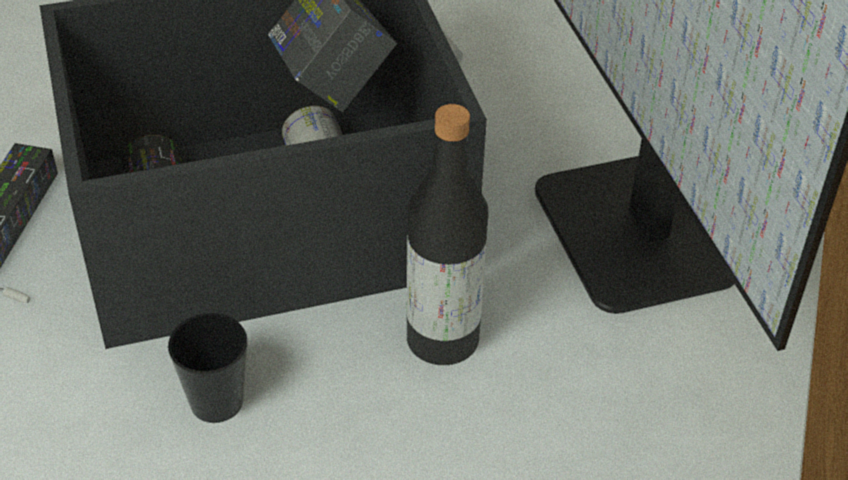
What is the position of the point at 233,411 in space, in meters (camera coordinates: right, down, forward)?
(-0.186, 0.168, 1.301)

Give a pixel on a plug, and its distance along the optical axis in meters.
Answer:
(15, 295), 1.403 meters

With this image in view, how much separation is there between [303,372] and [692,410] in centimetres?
39.2

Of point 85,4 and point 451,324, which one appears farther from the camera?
point 85,4

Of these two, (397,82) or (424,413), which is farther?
(397,82)

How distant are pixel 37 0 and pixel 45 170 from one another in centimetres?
37.6

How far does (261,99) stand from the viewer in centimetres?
156.6

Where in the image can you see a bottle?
[446, 250]

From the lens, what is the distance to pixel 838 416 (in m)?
2.165

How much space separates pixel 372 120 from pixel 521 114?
0.184m

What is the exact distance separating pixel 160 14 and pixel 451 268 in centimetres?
45.4

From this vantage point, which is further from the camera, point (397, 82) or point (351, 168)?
point (397, 82)

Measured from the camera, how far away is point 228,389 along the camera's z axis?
126.4 centimetres

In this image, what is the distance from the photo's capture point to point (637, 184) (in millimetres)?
1471

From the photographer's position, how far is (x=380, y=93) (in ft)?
5.288

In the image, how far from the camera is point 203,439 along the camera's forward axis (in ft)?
4.230

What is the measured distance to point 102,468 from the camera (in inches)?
49.76

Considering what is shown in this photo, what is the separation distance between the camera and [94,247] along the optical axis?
126.3 centimetres

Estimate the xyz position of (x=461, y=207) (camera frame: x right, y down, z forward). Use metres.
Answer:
(0.034, -0.030, 1.217)
